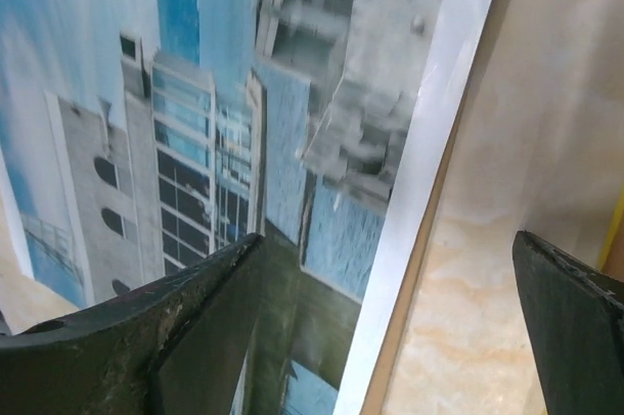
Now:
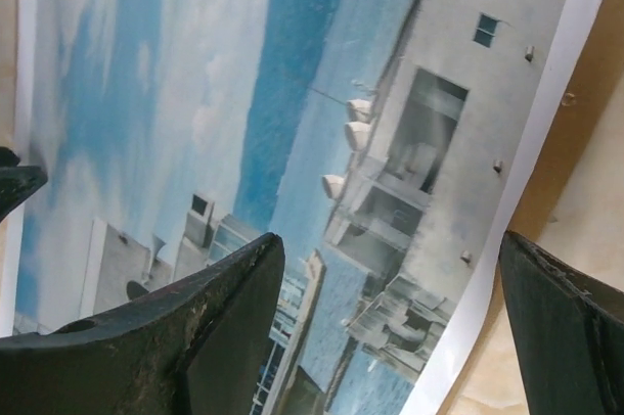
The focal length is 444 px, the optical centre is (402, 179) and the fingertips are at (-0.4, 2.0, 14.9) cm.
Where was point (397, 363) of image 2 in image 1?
[361, 194]
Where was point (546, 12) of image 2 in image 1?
out of view
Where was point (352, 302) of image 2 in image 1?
[301, 125]
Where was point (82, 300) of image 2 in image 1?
[64, 189]
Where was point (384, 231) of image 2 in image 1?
[317, 21]
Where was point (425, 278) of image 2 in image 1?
[373, 73]
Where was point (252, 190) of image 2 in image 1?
[172, 10]
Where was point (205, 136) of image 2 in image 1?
out of view
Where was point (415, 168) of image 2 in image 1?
out of view
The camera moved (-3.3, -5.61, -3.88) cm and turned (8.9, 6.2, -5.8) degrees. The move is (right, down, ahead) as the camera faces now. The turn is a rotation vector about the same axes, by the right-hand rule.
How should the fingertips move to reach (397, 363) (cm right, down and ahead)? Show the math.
Match in image 1: (361, 194)
Lens distortion: small
With the camera's turn undone = (361, 194) rotated by (-8.9, -6.2, 5.8) degrees = (306, 258)
Shift in y = 258 - 363 = -105 px
Pixels from centre = 258 - 179 = 79 px
Depth = (focal length * move down - pixels from centre * move ahead) / shift = (444 * (-5.61) - 79 * (-3.88)) / (-105) = (-2490.84 - (-306.52)) / (-105) = -2184.32 / (-105) = 20.8 cm
Right of the camera = (x - centre x) * depth / focal length = (397 - 402) * 20.8 / 444 = -0.2 cm
Down from the camera = (y - centre y) * depth / focal length = (363 - 179) * 20.8 / 444 = 8.6 cm
From the fingertips = (right, down, depth) - fingertips = (-0.2, 8.6, 20.8) - (-0.4, 2.0, 14.9) = (0.2, 6.6, 5.9) cm
If I closed now, would that point be between the fingertips? no
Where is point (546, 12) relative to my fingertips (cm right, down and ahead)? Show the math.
Match in image 1: out of view, so can't triangulate
Depth: about 14.9 cm
Right of the camera = (x - centre x) * depth / focal length = (546 - 402) * 14.9 / 444 = 4.8 cm
Down from the camera = (y - centre y) * depth / focal length = (12 - 179) * 14.9 / 444 = -5.6 cm
From the fingertips = (right, down, depth) - fingertips = (4.8, -5.6, 14.9) - (-0.4, 2.0, 14.9) = (5.2, -7.6, 0.0) cm
If I closed now, would that point be between the fingertips? no
